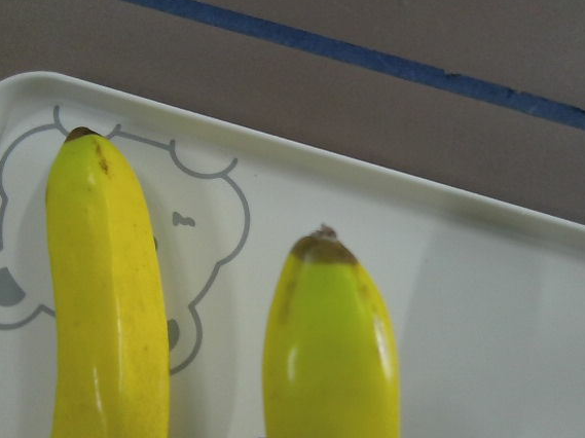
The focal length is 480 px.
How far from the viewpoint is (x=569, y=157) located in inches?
8.40

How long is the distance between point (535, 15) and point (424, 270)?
0.133 m

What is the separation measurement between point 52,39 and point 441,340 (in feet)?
0.725

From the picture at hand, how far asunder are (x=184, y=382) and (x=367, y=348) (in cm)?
9.4

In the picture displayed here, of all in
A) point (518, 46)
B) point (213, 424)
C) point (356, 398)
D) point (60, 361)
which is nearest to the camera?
point (356, 398)

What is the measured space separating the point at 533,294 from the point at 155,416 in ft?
0.518

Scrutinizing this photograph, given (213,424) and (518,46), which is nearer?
(213,424)

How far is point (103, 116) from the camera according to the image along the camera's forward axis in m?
0.213

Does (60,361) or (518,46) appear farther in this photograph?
(518,46)

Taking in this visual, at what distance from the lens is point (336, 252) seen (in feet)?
0.506

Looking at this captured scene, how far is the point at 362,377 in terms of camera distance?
13.6cm

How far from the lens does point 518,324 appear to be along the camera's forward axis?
0.661 ft

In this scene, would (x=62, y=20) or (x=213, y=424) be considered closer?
(x=213, y=424)

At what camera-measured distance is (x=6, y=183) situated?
8.27 inches

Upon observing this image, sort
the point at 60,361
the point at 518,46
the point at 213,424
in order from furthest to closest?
1. the point at 518,46
2. the point at 213,424
3. the point at 60,361

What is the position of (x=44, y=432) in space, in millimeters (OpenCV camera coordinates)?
(-100, 86, 195)

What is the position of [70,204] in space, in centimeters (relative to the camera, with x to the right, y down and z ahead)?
(-8.0, -0.5, 17.3)

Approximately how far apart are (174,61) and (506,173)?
0.159 m

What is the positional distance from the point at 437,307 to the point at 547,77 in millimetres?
119

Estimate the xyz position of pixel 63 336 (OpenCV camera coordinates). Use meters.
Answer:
(-0.080, 0.041, 0.168)

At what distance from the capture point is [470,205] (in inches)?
8.03

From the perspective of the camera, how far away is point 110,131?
0.700 feet

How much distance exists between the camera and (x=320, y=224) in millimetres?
208
